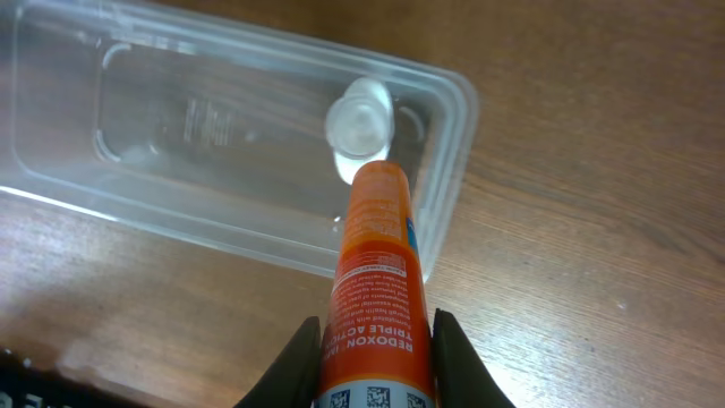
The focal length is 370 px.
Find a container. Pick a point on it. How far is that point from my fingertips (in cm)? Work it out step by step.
Where the fingertips would meet: at (358, 337), depth ≈ 9.5 cm
Container: at (167, 101), depth ≈ 31.8 cm
Forward = object depth − fingertip depth = 31.8 − 9.5 = 22.3 cm
Right of the fingertips ≈ -16.7 cm
Down from the fingertips ≈ -12.3 cm
Total distance = √(forward² + right² + down²) = √(22.3² + (-16.7)² + (-12.3)²) = 30.5 cm
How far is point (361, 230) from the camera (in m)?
0.116
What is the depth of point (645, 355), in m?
0.321
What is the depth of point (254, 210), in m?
0.329
